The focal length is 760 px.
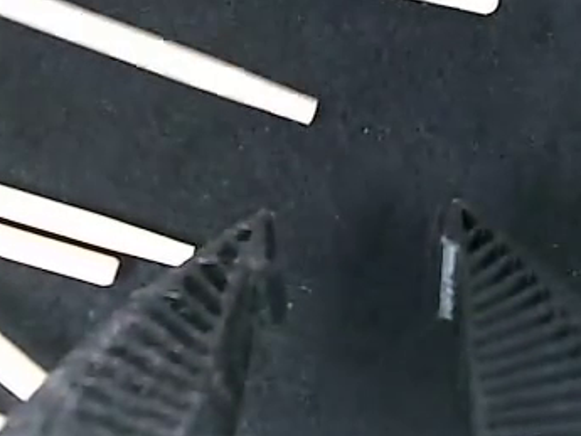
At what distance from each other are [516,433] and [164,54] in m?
0.104

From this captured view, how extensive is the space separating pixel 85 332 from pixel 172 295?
52mm

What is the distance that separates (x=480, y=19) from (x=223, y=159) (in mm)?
63

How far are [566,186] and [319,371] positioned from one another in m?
0.066

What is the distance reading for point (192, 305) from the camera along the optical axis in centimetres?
11.1

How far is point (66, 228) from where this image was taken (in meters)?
0.156

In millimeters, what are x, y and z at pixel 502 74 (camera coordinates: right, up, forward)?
(46, 31, 160)

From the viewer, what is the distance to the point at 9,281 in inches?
6.14

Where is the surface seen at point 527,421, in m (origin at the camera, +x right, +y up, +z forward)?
(0.028, -0.024, 0.089)

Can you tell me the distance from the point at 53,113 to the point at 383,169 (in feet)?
0.221

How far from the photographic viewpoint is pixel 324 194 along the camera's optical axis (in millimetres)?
159

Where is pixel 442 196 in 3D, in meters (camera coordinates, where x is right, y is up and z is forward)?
(0.032, 0.005, 0.161)

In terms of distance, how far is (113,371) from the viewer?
0.100 metres

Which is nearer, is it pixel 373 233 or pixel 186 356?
pixel 186 356

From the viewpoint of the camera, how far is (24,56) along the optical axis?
155mm

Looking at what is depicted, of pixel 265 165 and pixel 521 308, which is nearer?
pixel 521 308

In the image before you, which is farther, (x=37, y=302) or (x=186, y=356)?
(x=37, y=302)

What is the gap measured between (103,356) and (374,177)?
7.5 cm

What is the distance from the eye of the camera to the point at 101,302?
0.516 ft

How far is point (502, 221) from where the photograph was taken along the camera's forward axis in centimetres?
16.1

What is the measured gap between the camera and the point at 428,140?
16.0 cm
